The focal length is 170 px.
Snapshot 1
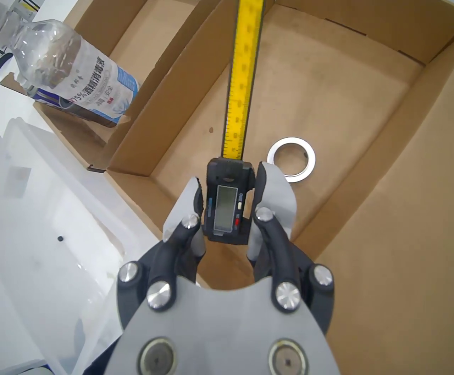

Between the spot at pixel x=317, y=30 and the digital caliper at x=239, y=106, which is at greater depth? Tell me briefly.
The spot at pixel x=317, y=30 is deeper.
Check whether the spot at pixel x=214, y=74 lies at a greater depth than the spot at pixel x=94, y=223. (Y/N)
N
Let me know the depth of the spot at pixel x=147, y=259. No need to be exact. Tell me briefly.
Depth: 8 cm.
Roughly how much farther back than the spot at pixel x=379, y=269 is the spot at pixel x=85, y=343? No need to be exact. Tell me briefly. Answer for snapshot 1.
The spot at pixel x=85, y=343 is 14 cm farther back.
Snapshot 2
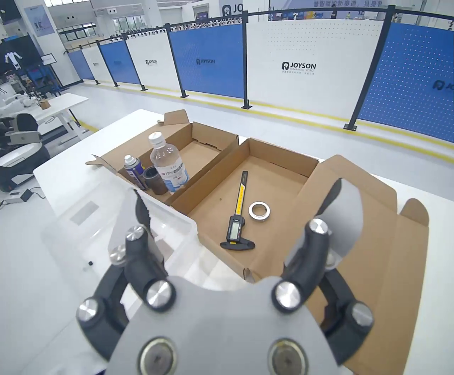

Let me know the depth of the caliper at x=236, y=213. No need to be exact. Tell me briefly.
41 cm or so.
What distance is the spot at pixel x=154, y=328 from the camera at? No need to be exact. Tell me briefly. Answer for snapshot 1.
Estimated at 5 cm.
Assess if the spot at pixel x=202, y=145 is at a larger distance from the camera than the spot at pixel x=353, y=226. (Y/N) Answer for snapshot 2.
Y
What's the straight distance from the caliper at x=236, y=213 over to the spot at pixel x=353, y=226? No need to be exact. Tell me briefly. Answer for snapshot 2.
Estimated: 34 cm.
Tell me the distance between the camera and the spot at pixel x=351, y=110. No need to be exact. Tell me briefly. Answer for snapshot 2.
Somewhere near 196 cm.
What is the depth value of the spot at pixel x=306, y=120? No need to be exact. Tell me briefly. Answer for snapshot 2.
Close to 224 cm.
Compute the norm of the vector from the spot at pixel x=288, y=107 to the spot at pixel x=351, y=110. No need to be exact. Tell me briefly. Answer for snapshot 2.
Roughly 80 cm in a straight line.
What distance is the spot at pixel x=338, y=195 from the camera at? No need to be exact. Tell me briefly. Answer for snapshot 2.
Around 9 cm.
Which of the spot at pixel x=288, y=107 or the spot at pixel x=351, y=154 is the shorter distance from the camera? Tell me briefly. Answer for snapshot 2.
The spot at pixel x=351, y=154.
